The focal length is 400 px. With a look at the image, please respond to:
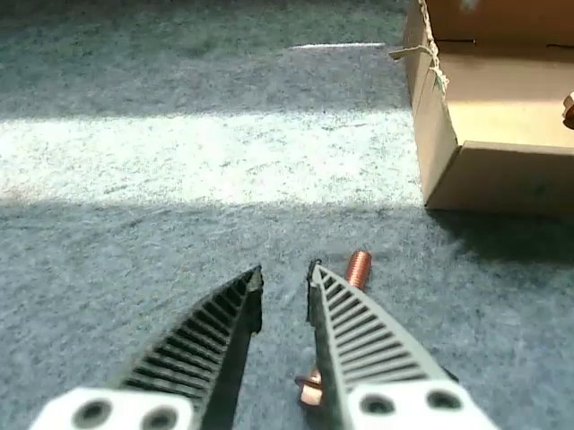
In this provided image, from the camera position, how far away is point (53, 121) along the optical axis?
0.831 feet

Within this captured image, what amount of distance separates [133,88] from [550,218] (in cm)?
26.1

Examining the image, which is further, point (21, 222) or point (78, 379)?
point (21, 222)

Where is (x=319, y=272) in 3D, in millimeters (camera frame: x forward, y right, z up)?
(125, 10, -18)

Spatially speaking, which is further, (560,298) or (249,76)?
(249,76)

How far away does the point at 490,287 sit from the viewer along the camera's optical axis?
0.191 m

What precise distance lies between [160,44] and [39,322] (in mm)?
207

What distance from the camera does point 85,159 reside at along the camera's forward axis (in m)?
0.236

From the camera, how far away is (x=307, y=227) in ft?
0.687

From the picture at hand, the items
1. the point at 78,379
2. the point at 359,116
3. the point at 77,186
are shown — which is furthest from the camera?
the point at 359,116

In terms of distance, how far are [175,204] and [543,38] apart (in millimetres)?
275

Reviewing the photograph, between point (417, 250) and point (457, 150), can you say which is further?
point (417, 250)

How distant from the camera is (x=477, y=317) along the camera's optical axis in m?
0.183

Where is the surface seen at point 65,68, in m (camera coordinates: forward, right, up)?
(0.282, -0.154, 0.102)

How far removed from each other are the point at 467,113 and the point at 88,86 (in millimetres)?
247

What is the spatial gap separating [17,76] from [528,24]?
35.2cm

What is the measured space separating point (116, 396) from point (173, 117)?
206 millimetres

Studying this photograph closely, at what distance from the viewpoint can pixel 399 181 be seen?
0.226 metres

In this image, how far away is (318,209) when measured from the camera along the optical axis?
21.6 cm

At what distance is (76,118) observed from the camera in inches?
10.02

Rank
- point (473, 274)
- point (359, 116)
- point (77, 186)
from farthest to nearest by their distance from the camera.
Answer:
point (359, 116)
point (77, 186)
point (473, 274)

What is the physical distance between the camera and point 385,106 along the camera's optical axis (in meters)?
0.259

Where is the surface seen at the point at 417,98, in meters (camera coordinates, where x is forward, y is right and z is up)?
(0.241, 0.078, 0.070)
